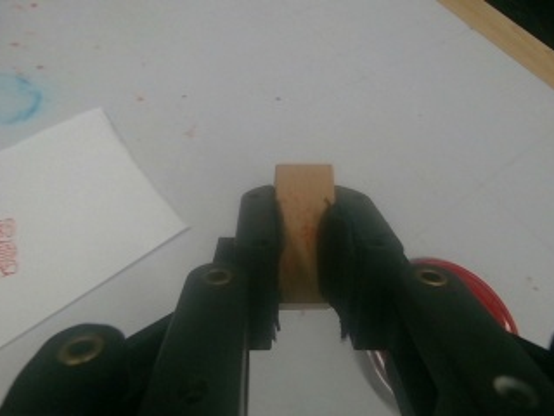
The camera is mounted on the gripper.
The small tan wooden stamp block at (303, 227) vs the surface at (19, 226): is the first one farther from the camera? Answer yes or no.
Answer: no
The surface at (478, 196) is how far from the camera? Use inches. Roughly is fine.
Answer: 10 inches.
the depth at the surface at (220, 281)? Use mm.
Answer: I'd estimate 71 millimeters.
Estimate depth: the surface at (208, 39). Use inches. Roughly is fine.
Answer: Roughly 11 inches from the viewpoint.
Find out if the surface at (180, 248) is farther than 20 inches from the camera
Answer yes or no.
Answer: no
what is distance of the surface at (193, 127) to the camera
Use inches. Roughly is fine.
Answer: It's 10 inches away.
